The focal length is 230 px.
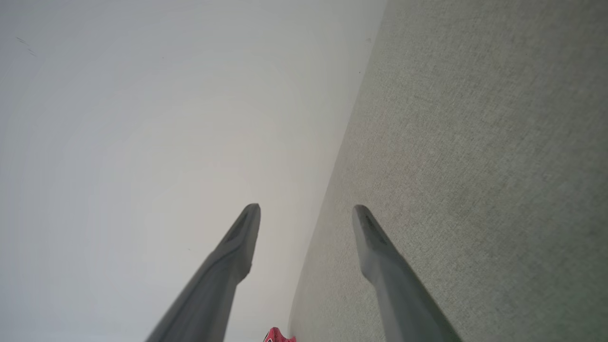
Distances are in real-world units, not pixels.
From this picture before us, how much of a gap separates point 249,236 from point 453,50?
193 millimetres

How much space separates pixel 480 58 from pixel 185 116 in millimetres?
551

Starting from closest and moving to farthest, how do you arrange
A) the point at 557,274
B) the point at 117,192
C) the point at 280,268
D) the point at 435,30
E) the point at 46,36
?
the point at 557,274
the point at 435,30
the point at 46,36
the point at 117,192
the point at 280,268

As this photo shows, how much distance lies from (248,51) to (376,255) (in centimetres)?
51.2

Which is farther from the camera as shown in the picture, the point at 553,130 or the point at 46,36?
the point at 46,36

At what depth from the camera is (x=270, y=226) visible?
700 mm

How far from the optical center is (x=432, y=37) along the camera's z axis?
196 mm

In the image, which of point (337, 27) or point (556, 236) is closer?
point (556, 236)

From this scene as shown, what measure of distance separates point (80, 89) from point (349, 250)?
0.652 m

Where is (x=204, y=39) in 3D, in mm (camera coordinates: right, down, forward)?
(-201, -270, 471)

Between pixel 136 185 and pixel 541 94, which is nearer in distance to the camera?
pixel 541 94

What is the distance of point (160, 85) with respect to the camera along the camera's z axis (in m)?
0.505

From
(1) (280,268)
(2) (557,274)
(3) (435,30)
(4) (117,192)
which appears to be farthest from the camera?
(1) (280,268)

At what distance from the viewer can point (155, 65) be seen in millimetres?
487

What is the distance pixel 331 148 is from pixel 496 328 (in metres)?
0.496

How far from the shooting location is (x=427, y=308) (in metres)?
0.061

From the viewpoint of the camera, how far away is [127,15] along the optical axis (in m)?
0.442

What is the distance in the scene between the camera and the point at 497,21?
137 millimetres

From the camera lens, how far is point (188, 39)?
0.469 m

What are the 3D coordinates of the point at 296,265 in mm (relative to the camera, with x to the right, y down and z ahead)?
(-19, 314, 782)

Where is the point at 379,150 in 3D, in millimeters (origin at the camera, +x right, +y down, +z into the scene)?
(85, -22, 257)

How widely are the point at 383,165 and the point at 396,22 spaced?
0.173 m

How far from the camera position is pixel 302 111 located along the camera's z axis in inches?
21.63
